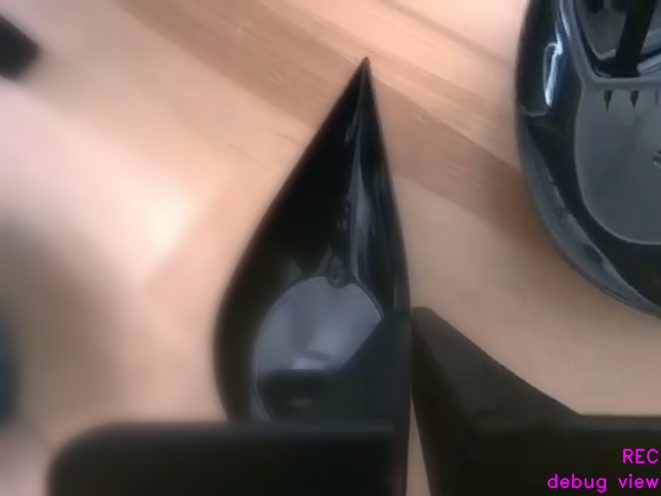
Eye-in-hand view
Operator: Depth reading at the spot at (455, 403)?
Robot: 7 centimeters
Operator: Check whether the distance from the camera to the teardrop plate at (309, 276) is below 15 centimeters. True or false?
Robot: true
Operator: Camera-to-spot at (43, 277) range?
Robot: 14 centimeters
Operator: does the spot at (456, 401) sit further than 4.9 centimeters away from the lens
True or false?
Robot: true
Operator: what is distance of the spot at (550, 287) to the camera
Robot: 11 centimeters
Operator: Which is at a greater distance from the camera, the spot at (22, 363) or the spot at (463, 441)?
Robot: the spot at (22, 363)
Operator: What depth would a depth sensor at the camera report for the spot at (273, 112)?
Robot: 14 centimeters
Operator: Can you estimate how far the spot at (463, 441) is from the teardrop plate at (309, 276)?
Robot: 7 centimeters
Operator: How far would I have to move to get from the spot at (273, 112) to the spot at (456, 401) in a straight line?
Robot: 11 centimeters
